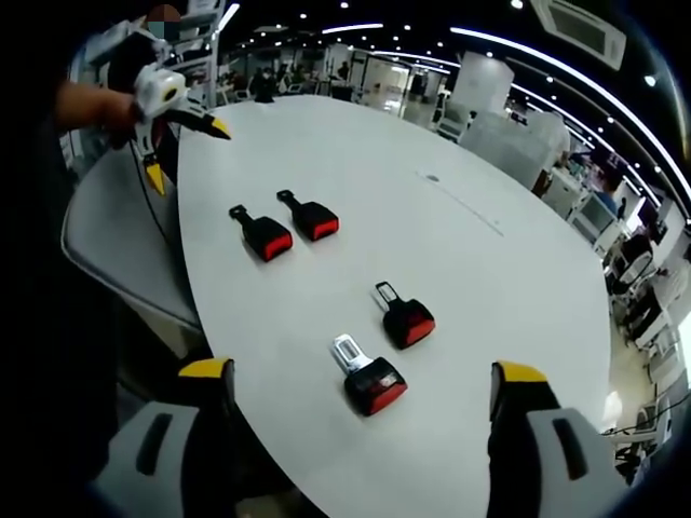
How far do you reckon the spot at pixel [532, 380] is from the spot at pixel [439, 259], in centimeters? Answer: 30.3cm
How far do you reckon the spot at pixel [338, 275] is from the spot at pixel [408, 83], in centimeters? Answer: 568.4cm
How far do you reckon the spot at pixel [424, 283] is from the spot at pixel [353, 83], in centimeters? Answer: 574.3cm
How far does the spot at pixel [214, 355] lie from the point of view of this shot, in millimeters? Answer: 203mm
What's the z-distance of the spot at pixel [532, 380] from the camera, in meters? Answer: 0.067m
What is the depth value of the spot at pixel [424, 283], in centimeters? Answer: 31.8cm
